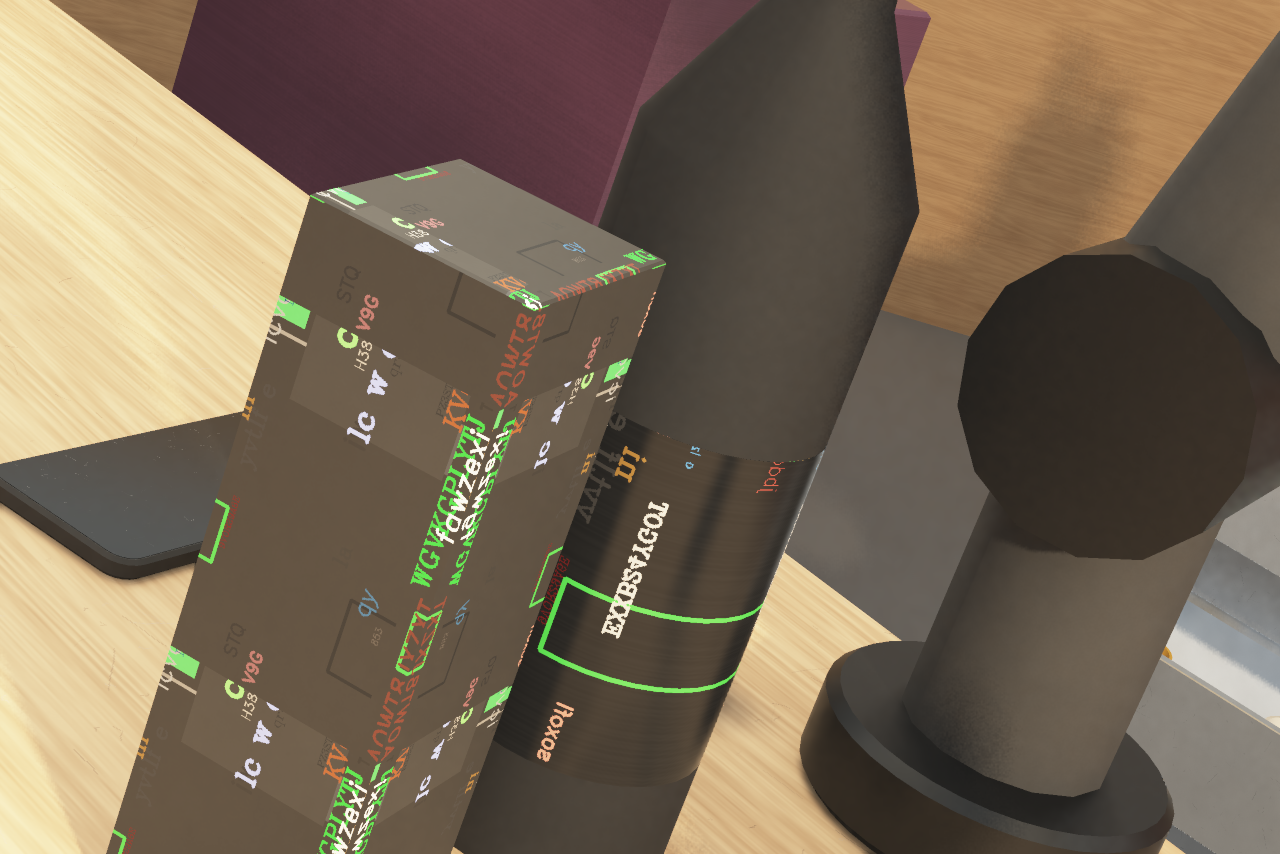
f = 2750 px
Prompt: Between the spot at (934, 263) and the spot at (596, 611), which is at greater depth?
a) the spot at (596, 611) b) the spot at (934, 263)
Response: b

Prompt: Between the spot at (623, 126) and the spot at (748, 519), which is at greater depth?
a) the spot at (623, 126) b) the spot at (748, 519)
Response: a

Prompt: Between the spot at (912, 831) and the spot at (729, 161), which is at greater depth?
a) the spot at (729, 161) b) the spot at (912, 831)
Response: b

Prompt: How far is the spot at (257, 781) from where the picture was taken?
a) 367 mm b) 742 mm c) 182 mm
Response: b

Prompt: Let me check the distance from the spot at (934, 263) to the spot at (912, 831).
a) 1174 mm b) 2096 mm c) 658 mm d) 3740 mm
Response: d

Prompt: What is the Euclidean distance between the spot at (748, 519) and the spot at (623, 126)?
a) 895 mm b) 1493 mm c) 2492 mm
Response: b

